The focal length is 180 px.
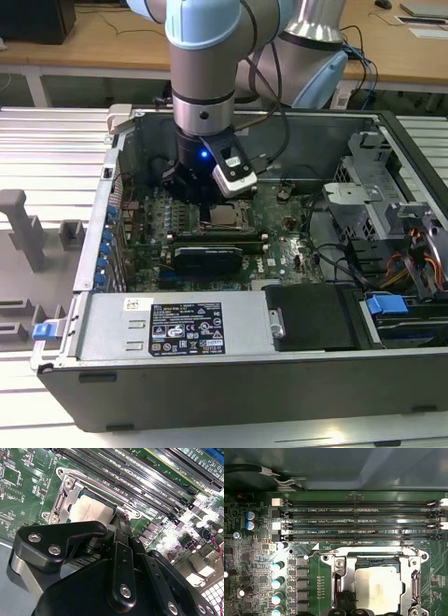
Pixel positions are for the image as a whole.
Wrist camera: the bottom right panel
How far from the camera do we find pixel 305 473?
0.445 ft

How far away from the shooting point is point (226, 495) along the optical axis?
6.51 inches

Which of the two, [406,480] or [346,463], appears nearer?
[346,463]

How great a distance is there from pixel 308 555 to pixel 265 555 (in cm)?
4.1

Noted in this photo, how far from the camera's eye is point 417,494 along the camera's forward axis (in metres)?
0.17

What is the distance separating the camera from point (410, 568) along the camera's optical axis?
16.7 cm

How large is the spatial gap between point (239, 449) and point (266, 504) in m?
0.07

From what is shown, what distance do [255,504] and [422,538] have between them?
0.528 feet

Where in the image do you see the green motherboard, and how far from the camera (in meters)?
(257, 555), 0.167 meters

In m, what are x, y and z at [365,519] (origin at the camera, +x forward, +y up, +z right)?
(0.170, 0.012, 0.028)

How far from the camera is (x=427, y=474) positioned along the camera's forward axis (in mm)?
134

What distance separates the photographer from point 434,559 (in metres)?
0.17

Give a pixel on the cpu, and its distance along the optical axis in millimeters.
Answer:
(377, 588), 164 millimeters

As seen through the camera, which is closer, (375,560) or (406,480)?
(406,480)

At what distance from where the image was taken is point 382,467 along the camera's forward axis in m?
0.12

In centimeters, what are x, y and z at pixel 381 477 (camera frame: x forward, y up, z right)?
(13.9, 4.2, 3.5)

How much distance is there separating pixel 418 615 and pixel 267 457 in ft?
0.59

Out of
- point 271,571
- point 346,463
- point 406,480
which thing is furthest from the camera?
point 271,571

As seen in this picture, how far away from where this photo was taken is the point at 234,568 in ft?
0.54
